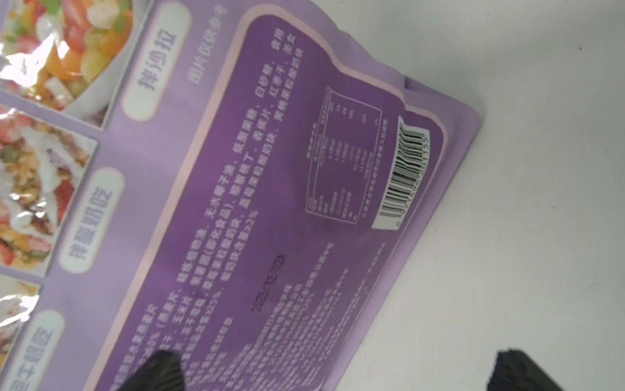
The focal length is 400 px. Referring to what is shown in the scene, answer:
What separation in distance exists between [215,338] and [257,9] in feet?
0.354

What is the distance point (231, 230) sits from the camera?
0.135m

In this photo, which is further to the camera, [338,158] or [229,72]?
[338,158]

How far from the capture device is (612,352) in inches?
5.84

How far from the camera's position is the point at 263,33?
0.373ft

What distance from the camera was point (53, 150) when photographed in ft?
0.360

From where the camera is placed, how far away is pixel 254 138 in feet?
0.408

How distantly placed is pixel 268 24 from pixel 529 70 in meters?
0.128

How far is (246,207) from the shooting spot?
13.4 cm

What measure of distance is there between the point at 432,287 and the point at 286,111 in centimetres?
11.6

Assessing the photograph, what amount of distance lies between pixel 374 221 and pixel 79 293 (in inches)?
4.24

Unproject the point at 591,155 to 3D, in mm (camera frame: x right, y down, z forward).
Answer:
(114, -16, 156)

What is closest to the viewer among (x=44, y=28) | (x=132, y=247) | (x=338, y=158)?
(x=44, y=28)

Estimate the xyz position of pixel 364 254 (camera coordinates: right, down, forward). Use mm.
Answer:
(24, 23, 182)

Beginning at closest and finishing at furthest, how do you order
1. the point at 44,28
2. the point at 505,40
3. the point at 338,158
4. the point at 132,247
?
the point at 44,28
the point at 132,247
the point at 338,158
the point at 505,40

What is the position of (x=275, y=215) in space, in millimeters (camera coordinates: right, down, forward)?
(-12, 5, 141)

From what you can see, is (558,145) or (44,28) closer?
(44,28)

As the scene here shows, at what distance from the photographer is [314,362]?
0.204 meters

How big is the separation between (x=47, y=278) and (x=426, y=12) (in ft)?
0.665

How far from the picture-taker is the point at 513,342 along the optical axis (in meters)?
0.170

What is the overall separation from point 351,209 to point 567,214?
89mm

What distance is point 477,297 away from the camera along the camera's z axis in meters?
0.181
